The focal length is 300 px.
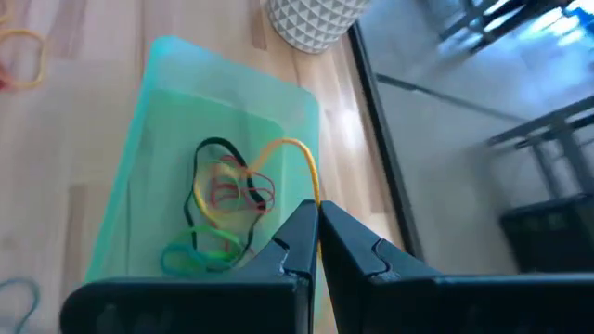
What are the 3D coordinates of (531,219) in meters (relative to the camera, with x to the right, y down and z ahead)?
(1.617, 0.373, 2.048)

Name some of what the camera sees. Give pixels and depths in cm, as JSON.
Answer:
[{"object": "bin", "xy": [139, 167], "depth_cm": 29.2}]

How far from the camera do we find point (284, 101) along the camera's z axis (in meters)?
0.375

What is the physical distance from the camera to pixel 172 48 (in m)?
0.290

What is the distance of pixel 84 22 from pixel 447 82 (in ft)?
9.432

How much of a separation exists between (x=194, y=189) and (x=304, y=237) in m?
0.255

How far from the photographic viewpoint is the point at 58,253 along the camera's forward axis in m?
0.237

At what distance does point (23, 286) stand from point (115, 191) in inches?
3.55

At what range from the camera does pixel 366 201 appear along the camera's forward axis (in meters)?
0.437

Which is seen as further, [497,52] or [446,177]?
[497,52]

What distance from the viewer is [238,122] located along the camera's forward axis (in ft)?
1.219

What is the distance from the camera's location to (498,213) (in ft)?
7.379

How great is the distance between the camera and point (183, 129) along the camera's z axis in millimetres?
331

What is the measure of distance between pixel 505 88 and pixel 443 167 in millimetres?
1880

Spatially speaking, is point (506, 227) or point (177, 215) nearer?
point (177, 215)

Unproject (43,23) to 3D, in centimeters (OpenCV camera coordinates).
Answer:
(-24.6, -13.8, 29.2)

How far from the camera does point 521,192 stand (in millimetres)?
2570

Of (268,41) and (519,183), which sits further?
(519,183)
